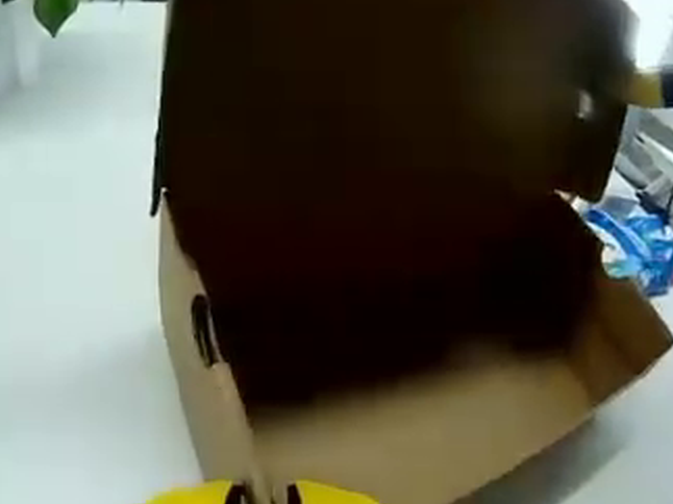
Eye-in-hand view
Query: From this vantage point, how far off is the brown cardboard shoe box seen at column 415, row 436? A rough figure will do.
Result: 0.21 metres
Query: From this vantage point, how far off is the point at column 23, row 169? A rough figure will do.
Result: 0.30 metres
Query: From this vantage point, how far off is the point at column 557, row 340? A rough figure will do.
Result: 0.31 metres
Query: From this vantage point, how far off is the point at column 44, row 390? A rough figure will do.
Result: 0.18 metres
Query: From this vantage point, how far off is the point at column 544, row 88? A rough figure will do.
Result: 0.23 metres
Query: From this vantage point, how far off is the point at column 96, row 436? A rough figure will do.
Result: 0.17 metres
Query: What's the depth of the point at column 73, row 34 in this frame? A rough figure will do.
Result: 0.58 metres
